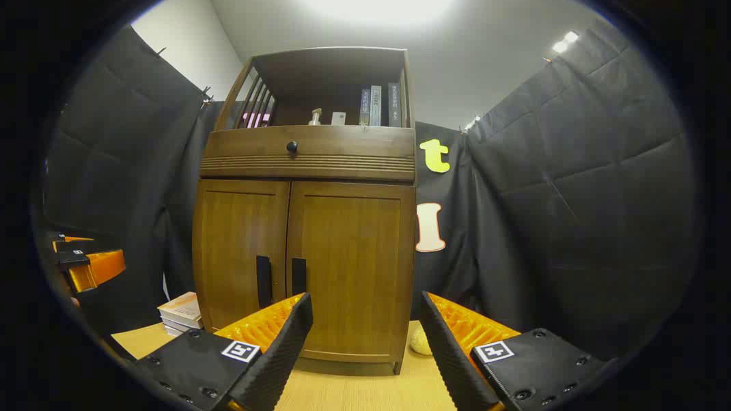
**Looking at this photo, what's the depth of the dark vertical handle located at column 264, row 281?**
It's roughly 43.6 cm from the lens.

**Of the two, the wooden shoe cabinet located at column 308, row 158 and the point at column 332, row 106, which one is farther back?**
The point at column 332, row 106, by depth.

**nearer the camera? the point at column 200, row 227 or the point at column 467, row 272**
The point at column 200, row 227, by the look of it.

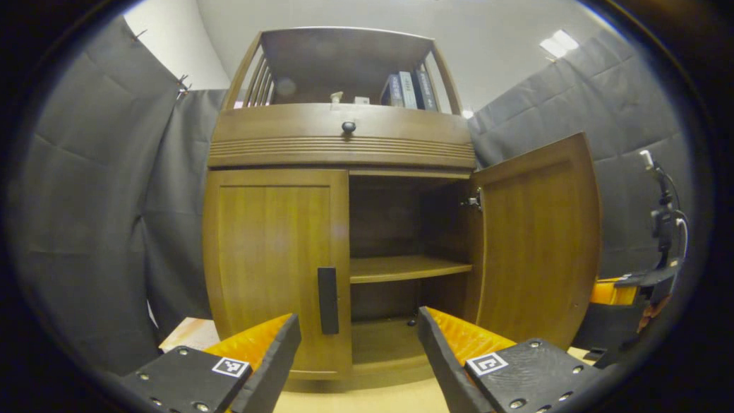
**Looking at this photo, what's the depth of the point at column 314, row 82?**
It's roughly 83.4 cm from the lens.

**Of the two, the inner shelf located at column 405, row 268 and the dark upright handle located at column 328, row 290, which one is farther back?**
The inner shelf, by depth.

**nearer the camera? the wooden shoe cabinet located at column 343, row 142 or the point at column 181, row 186**
The wooden shoe cabinet located at column 343, row 142, by the look of it.

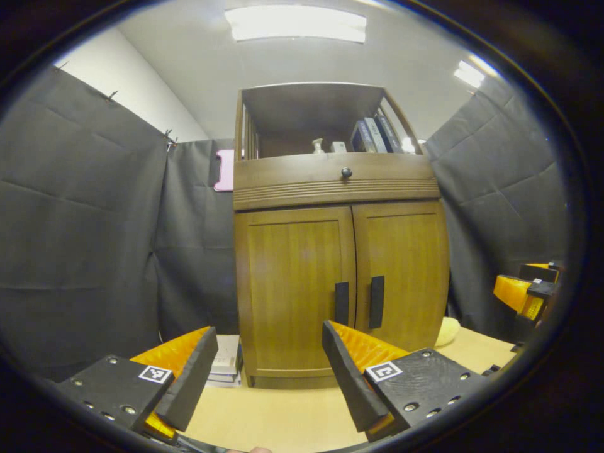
**Looking at this photo, what's the depth of the shoe cabinet located at column 336, row 188?**
It's roughly 50.3 cm from the lens.

**Of the two, the point at column 307, row 107 and the point at column 311, row 367, which one is farther back?**
The point at column 307, row 107, by depth.

**nearer the camera? the point at column 285, row 315 or the point at column 362, row 146**
The point at column 285, row 315, by the look of it.

